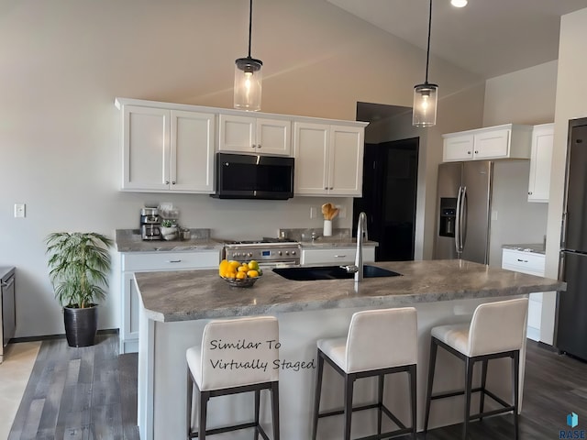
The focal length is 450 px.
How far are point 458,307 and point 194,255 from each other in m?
2.25

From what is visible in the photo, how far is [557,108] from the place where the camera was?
401 centimetres

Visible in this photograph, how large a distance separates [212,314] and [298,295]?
463mm

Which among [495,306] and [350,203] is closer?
[495,306]

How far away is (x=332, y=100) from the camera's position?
5000 mm

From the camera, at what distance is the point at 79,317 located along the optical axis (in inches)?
149

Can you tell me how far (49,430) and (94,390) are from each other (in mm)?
511

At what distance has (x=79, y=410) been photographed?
2764 millimetres

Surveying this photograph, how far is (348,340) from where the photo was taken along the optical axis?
206cm

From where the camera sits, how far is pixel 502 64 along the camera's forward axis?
5266 millimetres

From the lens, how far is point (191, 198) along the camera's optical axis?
4.47 metres

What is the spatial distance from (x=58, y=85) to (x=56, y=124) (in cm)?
34

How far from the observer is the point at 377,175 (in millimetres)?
6871

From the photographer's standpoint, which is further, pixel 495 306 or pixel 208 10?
pixel 208 10

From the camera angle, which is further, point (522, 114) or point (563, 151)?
point (522, 114)

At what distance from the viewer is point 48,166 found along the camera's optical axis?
13.0 feet

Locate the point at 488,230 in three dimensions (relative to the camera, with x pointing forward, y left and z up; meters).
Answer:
(4.96, -2.16, -0.12)

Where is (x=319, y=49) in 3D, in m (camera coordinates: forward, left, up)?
(4.90, -0.29, 1.87)

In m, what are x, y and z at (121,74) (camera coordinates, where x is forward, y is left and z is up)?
(4.14, 1.59, 1.34)

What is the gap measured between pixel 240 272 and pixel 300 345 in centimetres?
50

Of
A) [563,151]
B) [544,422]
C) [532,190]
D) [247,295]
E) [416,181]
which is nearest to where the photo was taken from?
[247,295]

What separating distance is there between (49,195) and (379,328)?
10.8 feet

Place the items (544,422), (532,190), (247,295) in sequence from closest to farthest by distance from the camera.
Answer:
(247,295) < (544,422) < (532,190)
